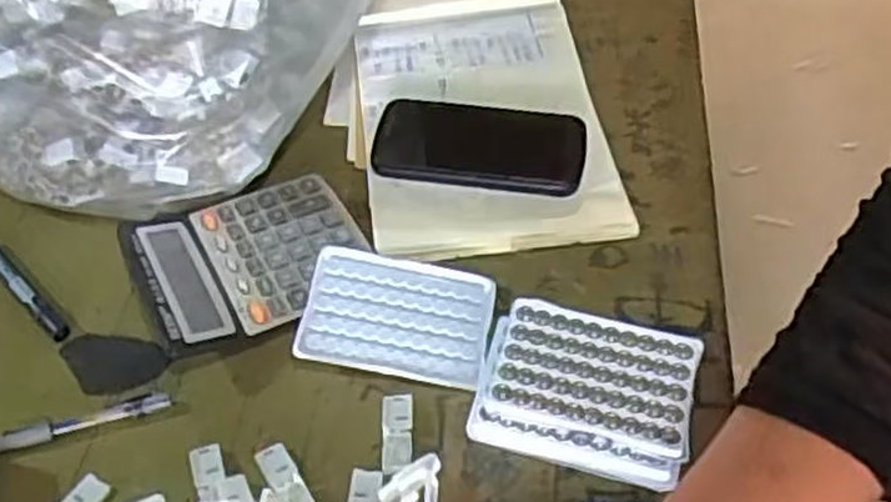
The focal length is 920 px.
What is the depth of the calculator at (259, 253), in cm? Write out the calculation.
Edge pixels: (140, 297), (364, 234)
Real span ≈ 17.3 cm
Span in pixels = √((364 − 140)² + (297 − 234)²) = 233 px
Depth = focal length × real span ÷ span in pixels = 920 × 17.3 ÷ 233 = 68.3 cm
